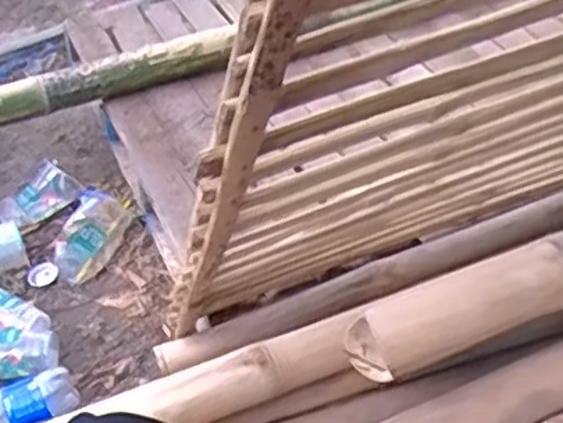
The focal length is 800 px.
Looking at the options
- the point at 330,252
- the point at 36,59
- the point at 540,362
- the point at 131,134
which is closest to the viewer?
the point at 540,362

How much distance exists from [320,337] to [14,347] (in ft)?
1.479

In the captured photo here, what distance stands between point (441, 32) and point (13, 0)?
169.7 centimetres

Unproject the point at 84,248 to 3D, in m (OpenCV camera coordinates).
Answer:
(-0.322, 0.060, 1.286)

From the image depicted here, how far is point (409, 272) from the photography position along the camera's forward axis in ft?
3.536

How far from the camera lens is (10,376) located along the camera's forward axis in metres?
1.072

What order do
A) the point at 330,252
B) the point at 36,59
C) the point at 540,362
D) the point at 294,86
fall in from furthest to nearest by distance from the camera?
1. the point at 36,59
2. the point at 330,252
3. the point at 540,362
4. the point at 294,86

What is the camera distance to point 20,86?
1347mm

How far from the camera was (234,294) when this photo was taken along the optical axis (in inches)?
39.69

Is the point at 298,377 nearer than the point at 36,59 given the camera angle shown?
Yes

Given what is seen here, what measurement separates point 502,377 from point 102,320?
598 mm

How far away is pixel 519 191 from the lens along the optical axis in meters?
1.152

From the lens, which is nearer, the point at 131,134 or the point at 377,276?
the point at 377,276

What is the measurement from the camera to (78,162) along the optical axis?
1.487 meters

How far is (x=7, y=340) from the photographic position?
1071 millimetres

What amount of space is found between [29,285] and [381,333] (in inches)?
26.03

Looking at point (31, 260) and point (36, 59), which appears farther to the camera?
point (36, 59)

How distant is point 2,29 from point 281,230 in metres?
1.353

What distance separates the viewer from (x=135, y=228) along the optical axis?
1347 millimetres

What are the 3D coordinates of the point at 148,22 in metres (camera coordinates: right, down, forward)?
(-0.287, -0.406, 1.702)

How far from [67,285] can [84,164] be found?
1.039ft

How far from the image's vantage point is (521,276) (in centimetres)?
87.8

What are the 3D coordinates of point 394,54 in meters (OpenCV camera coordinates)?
(0.080, -0.112, 0.575)
